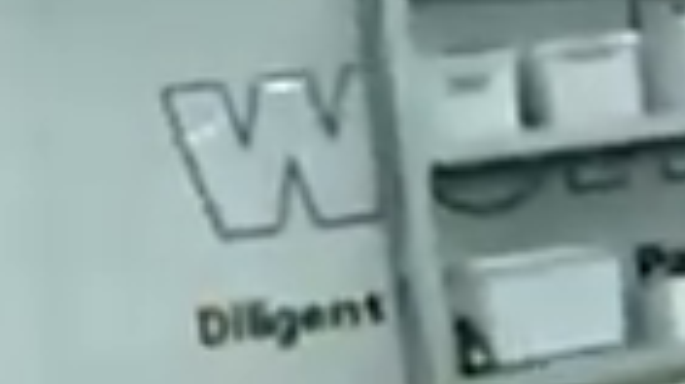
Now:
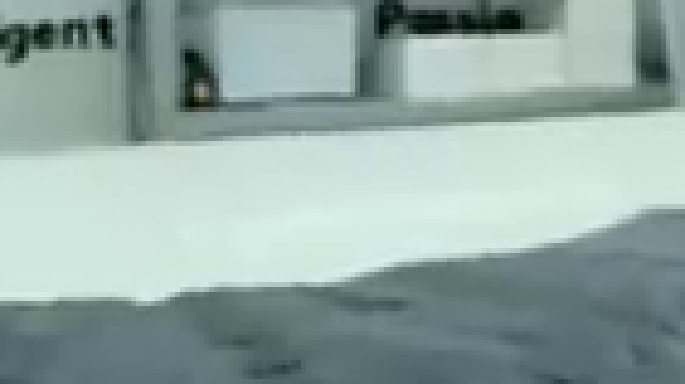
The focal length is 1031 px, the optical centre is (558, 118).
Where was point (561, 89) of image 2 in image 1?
out of view
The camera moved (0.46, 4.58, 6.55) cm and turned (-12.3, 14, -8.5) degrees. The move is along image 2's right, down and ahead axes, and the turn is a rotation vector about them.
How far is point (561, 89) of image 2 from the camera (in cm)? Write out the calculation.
Match in image 1: out of view, so can't triangulate
Estimated depth ~ 280.0 cm
